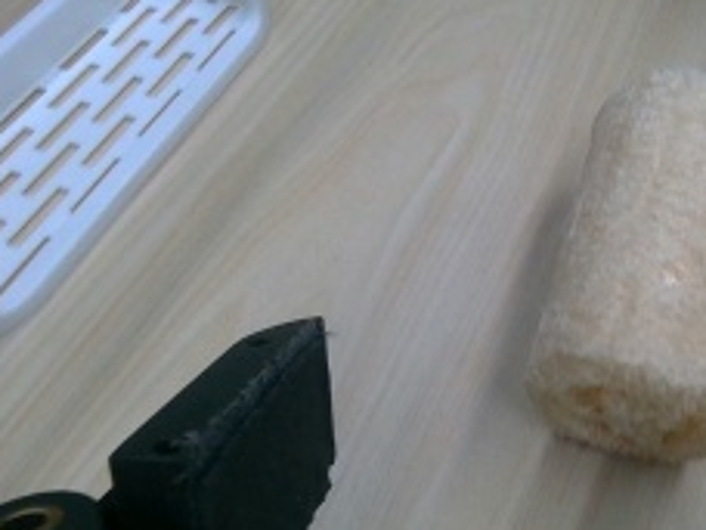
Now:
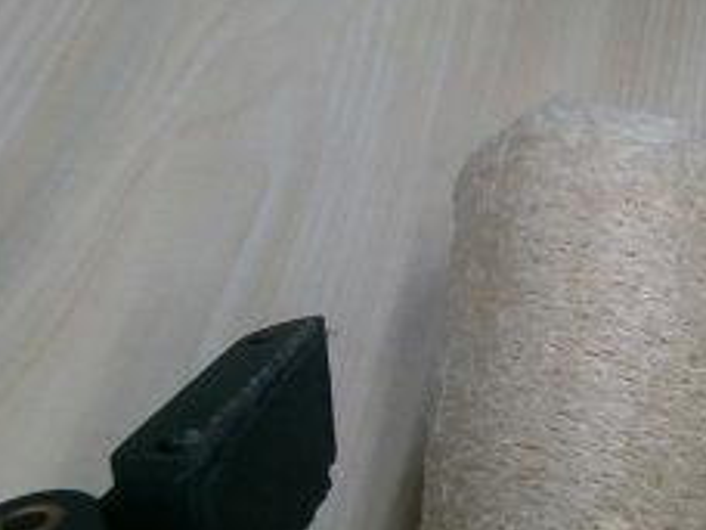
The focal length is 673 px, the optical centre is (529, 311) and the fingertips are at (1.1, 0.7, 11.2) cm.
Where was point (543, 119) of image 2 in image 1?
[658, 74]
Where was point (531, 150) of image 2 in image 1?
[648, 90]
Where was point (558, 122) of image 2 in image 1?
[667, 77]
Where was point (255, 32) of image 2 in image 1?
[460, 34]
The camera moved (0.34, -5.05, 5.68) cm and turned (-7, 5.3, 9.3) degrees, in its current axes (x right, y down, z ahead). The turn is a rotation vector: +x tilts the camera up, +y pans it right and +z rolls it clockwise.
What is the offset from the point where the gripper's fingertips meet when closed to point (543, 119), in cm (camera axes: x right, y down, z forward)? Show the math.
In image 1: (658, 74)
Lens distortion: small
With the camera's turn undone = (658, 74) rotated by (7, -5.3, -9.3) degrees = (551, -33)
Disparity in y = -33 - 119 = -152 px
Pixels from centre = -33 - 311 = -344 px
Depth = (focal length * move down - pixels from centre * move ahead) / disparity = (673 * (-5.05) - (-344) * 5.68) / (-152) = (-3398.65 - (-1953.92)) / (-152) = -1444.73 / (-152) = 9.5 cm
Right of the camera = (x - centre x) * depth / focal length = (543 - 529) * 9.5 / 673 = 0.2 cm
Down from the camera = (y - centre y) * depth / focal length = (119 - 311) * 9.5 / 673 = -2.7 cm
From the fingertips = (right, down, depth) - fingertips = (0.2, -2.7, 9.5) - (1.1, 0.7, 11.2) = (-0.9, -3.4, -1.7) cm
Between the fingers? no
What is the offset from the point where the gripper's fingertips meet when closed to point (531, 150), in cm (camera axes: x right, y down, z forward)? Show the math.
In image 1: (648, 90)
Lens distortion: small
With the camera's turn undone = (648, 90) rotated by (7, -5.3, -9.3) degrees = (544, -15)
Disparity in y = -15 - 150 = -165 px
Pixels from centre = -15 - 311 = -326 px
Depth = (focal length * move down - pixels from centre * move ahead) / disparity = (673 * (-5.05) - (-326) * 5.68) / (-165) = (-3398.65 - (-1851.68)) / (-165) = -1546.97 / (-165) = 9.4 cm
Right of the camera = (x - centre x) * depth / focal length = (531 - 529) * 9.4 / 673 = 0.0 cm
Down from the camera = (y - centre y) * depth / focal length = (150 - 311) * 9.4 / 673 = -2.2 cm
From the fingertips = (right, down, depth) - fingertips = (0.0, -2.2, 9.4) - (1.1, 0.7, 11.2) = (-1.1, -2.9, -1.8) cm
Between the fingers? no
